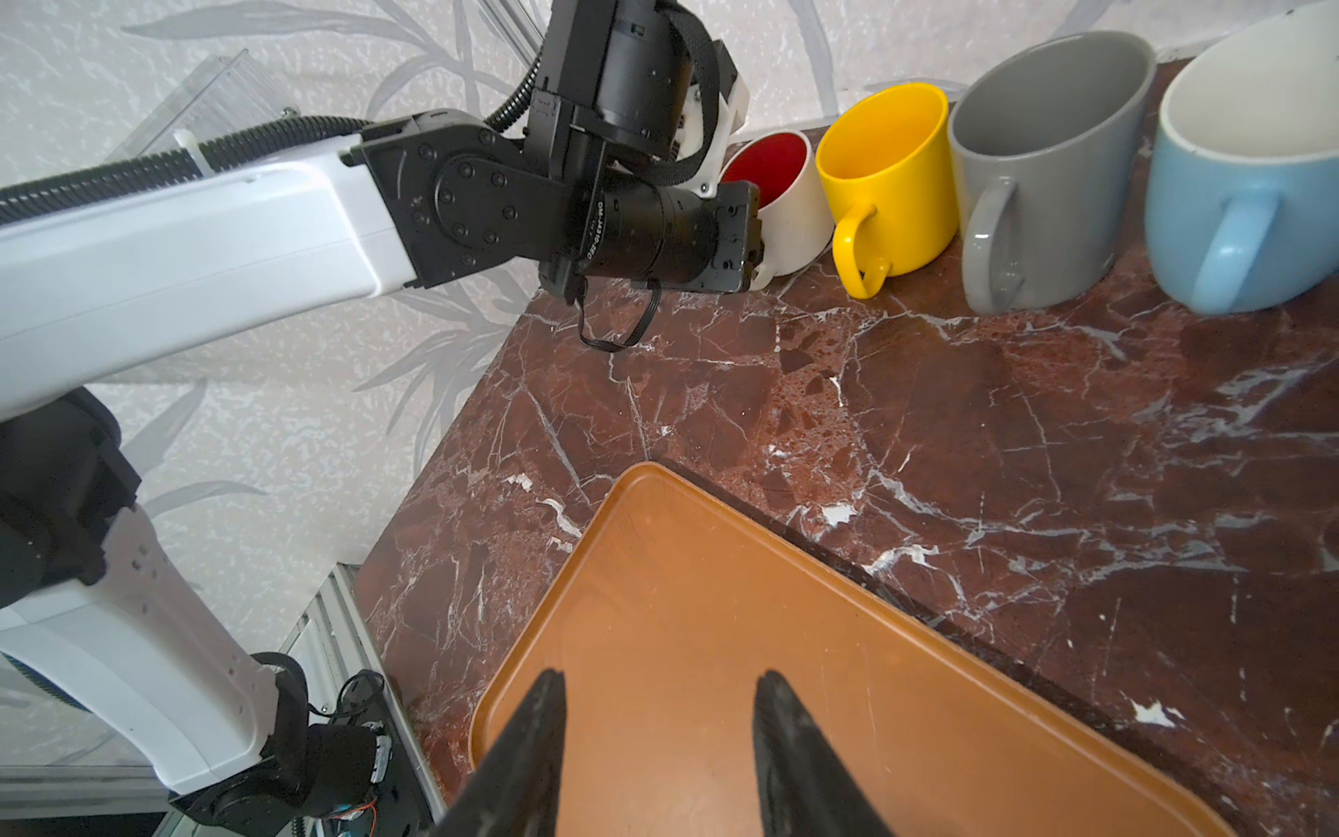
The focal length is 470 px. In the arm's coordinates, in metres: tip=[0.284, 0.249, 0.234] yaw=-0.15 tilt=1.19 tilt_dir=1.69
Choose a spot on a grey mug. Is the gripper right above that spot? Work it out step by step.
Grey mug: pixel (1043, 166)
Spot straight below the gripper: (883, 751)
Offset right in the image ≈ 0.157 m
Offset up in the image ≈ 0.210 m
Image right, in the arm's axes = (cos(yaw), sin(yaw)) = (cos(-0.15), sin(-0.15)) = (0.989, -0.149)
Image up, in the arm's axes = (-sin(yaw), cos(yaw)) = (0.149, 0.989)
Move = offset right · image right + offset up · image up = 0.157 · (0.989, -0.149) + 0.210 · (0.149, 0.989) = (0.187, 0.184) m
New position = tip + move = (0.284, 0.249) + (0.187, 0.184) = (0.471, 0.433) m
Length of the move = √(0.187² + 0.184²) = 0.262 m
Lined up (within 0.02 m)? 0.262 ≥ 0.02, so no
